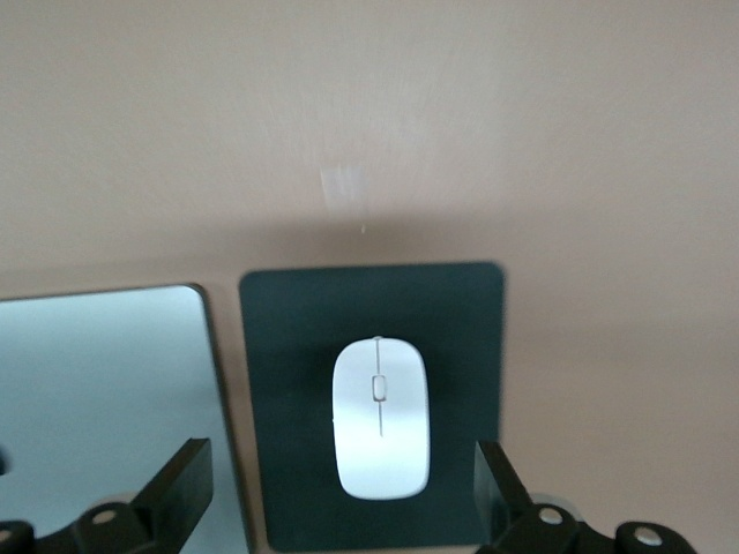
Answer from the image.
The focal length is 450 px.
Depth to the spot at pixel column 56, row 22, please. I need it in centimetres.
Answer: I'd estimate 24 centimetres.
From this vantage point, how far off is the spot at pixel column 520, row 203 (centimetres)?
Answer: 26 centimetres or so.
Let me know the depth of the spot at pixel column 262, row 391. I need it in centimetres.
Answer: About 29 centimetres.
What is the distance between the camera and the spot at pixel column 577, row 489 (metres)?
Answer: I'd estimate 0.31 metres.
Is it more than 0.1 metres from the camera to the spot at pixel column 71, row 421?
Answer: yes
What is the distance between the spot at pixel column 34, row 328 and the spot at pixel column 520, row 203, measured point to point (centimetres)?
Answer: 30 centimetres
